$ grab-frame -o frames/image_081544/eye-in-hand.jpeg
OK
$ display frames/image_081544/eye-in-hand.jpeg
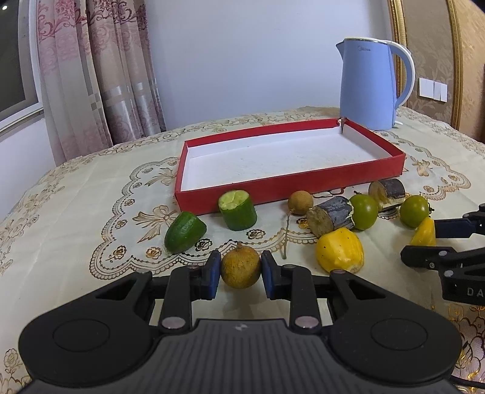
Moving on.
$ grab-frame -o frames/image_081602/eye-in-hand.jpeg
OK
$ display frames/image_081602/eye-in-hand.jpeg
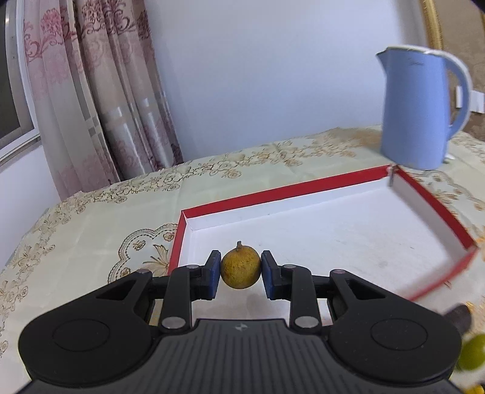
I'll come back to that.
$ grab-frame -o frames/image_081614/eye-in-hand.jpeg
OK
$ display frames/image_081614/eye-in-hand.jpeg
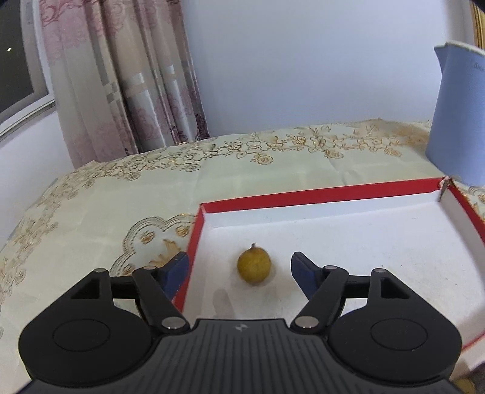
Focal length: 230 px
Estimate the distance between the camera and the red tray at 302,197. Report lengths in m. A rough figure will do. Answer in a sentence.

From the viewpoint of this photo, the red tray at 302,197 is 0.24 metres away.

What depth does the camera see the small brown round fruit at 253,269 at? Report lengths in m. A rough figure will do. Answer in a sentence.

From the viewpoint of this photo, the small brown round fruit at 253,269 is 0.18 metres away.

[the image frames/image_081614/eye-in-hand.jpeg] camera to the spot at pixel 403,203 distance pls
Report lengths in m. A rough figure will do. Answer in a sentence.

The camera sees the spot at pixel 403,203 at a depth of 0.23 metres.

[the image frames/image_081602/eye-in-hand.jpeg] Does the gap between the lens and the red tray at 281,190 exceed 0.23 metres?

yes

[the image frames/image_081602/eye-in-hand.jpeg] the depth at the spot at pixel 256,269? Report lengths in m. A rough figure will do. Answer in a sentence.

The camera depth at the spot at pixel 256,269 is 0.14 metres.

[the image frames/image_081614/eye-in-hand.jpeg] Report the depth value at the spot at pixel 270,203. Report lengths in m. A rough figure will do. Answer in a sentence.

The photo places the spot at pixel 270,203 at a depth of 0.24 metres.

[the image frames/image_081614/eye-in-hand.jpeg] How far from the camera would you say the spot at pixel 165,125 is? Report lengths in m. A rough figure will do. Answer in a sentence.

The z-distance from the camera to the spot at pixel 165,125 is 0.80 metres.

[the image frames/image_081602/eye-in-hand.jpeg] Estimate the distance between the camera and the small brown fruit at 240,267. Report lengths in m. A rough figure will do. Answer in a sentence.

The small brown fruit at 240,267 has a depth from the camera of 0.13 metres.

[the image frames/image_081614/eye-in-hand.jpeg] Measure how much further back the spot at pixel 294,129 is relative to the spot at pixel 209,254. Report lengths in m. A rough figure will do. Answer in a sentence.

Along the viewing axis, the spot at pixel 294,129 lies beyond the spot at pixel 209,254 by 0.23 metres.

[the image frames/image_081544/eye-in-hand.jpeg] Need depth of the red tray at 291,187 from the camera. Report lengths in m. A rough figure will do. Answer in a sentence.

The range from the camera to the red tray at 291,187 is 0.26 metres.

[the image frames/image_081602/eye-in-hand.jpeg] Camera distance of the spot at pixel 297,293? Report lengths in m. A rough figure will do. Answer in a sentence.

Along the camera's viewing axis, the spot at pixel 297,293 is 0.08 metres out.

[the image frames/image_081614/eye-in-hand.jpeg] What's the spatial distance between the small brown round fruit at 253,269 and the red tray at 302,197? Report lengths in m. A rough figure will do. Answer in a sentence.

The small brown round fruit at 253,269 and the red tray at 302,197 sit about 0.10 metres from each other.

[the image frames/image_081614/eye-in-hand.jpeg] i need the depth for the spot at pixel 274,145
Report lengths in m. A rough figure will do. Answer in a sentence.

Along the camera's viewing axis, the spot at pixel 274,145 is 0.40 metres out.

